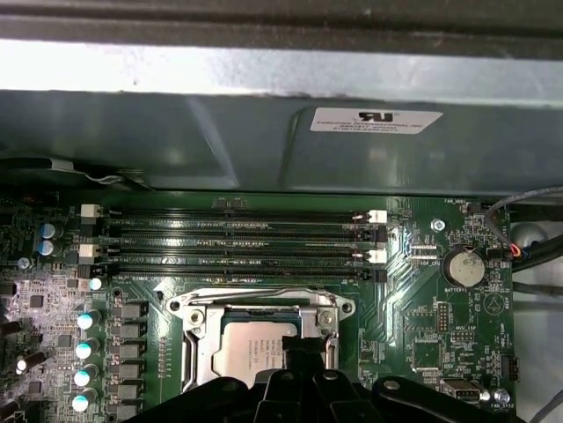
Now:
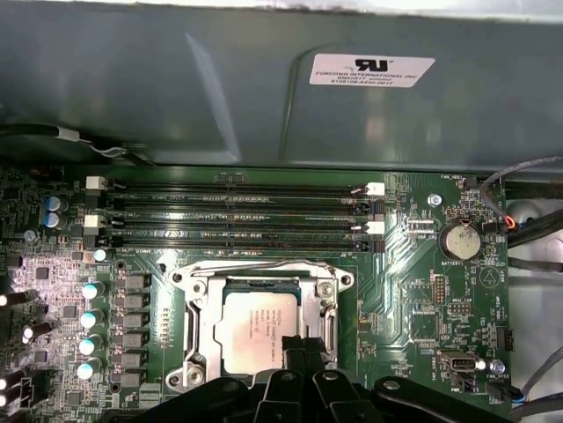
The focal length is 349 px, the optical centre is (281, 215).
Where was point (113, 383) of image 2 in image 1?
[109, 414]
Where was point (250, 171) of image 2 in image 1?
[249, 196]
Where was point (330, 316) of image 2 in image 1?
[331, 346]
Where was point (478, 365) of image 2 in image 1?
[482, 396]
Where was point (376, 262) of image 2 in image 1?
[378, 289]
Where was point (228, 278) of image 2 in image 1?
[226, 307]
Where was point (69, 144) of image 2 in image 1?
[63, 174]
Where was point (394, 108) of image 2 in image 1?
[398, 149]
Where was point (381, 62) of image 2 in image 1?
[386, 114]
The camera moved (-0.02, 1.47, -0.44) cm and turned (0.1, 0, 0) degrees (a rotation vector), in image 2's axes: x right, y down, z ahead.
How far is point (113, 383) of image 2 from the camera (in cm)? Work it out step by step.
Match in image 1: (109, 414)
Lens distortion: small
With the camera's turn undone = (109, 414) rotated by (-0.1, 0, 0) degrees = (109, 415)
Disparity in y = 415 − 383 = 32 px
Pixels from centre = 415 − 215 = 200 px
Depth = (focal length × move down − pixels from centre × move ahead) ÷ disparity = (349 × 1.47 − 200 × (-0.44)) ÷ 32 = (513.03 − (-88)) ÷ 32 = 601.03 ÷ 32 = 18.8 cm
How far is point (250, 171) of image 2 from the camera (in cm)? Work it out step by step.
Match in image 1: (249, 196)
Lens distortion: small
With the camera's turn undone = (249, 196) rotated by (-0.1, 0, 0) degrees = (249, 197)
Disparity in y = 197 − 171 = 26 px
Pixels from centre = 197 − 215 = -18 px
Depth = (focal length × move down − pixels from centre × move ahead) ÷ disparity = (349 × 1.47 − (-18) × (-0.44)) ÷ 26 = (513.03 − 7.92) ÷ 26 = 505.11 ÷ 26 = 19.4 cm
